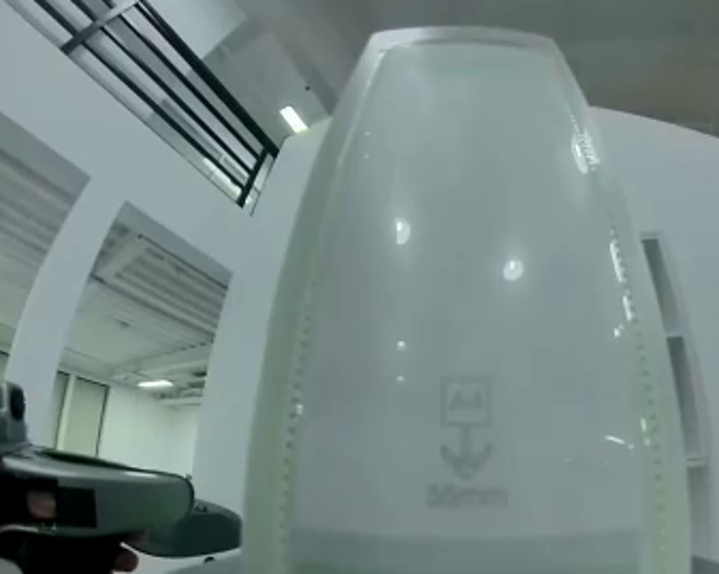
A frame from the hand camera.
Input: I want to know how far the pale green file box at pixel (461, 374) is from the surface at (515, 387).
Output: Best guess: 1.2 cm.
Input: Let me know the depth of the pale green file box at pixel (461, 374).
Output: About 6.3 cm from the camera.
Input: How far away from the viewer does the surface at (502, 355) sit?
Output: 6.3 cm.
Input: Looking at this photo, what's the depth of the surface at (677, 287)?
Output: It's 56.7 cm away.
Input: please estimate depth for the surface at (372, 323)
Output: Around 7.4 cm.
